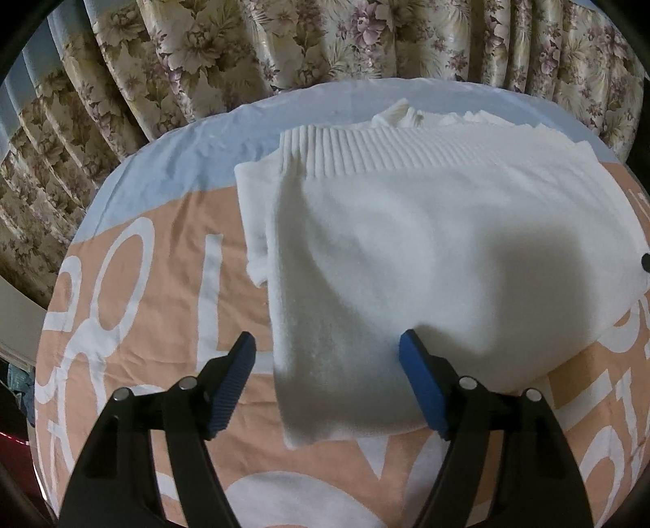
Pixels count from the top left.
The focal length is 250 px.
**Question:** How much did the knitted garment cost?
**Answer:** The photo can't tell me that.

**Question:** What is the true 3D distance from the spot at (310, 154) to the sweater @ (427, 243)? Measure in mm. No need to be exact. Use a full sentence.
**Answer:** The 3D distance between the spot at (310, 154) and the sweater @ (427, 243) comes to 122 millimeters.

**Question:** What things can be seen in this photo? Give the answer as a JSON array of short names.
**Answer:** ["white knitted garment", "orange and blue cloth with white lettering", "floral curtain", "black gripper fingers with blue pads"]

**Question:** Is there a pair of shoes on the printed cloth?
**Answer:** No, there isn't.

**Question:** Not the pixel distance, the real one: how far is the ribbed hem @ (345, 150) from the bedcover @ (154, 293)? Measure in mm. No need to be exact. Use a full sentence.
**Answer:** The segment joining the ribbed hem @ (345, 150) and the bedcover @ (154, 293) has a length of 200 millimeters.

